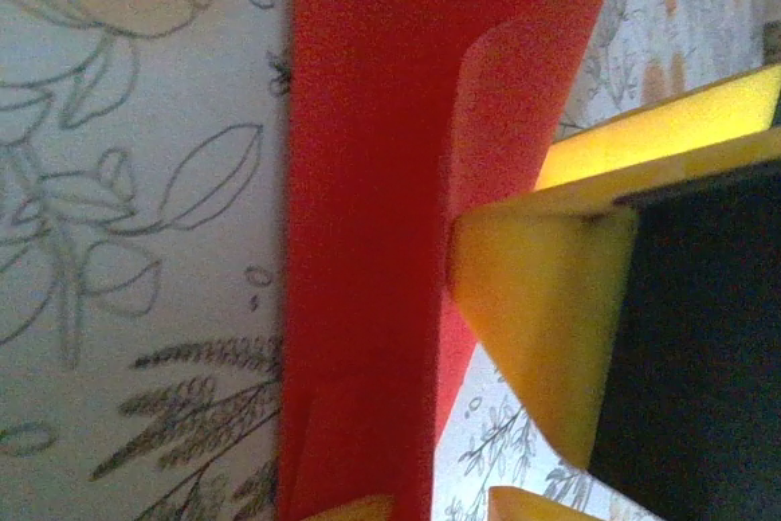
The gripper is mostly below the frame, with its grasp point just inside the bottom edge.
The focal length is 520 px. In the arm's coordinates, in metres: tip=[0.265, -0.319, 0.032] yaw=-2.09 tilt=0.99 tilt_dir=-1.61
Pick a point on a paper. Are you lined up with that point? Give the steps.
Paper: at (141, 151)
Going straight down, the gripper lands at: (407, 503)
Offset right in the image ≈ -0.044 m
Offset up in the image ≈ 0.058 m
Image right, in the arm's axes = (cos(yaw), sin(yaw)) = (cos(-2.09), sin(-2.09)) = (-0.496, -0.868)
Image up, in the arm's axes = (-sin(yaw), cos(yaw)) = (0.868, -0.496)
Move = offset right × image right + offset up × image up = -0.044 × (-0.496, -0.868) + 0.058 × (0.868, -0.496) = (0.072, 0.009) m
Target = tip + move = (0.265, -0.319) + (0.072, 0.009) = (0.337, -0.310) m
Distance to move = √(0.072² + 0.009²) = 0.073 m
Lined up (within 0.02 m)? 0.073 ≥ 0.02, so no
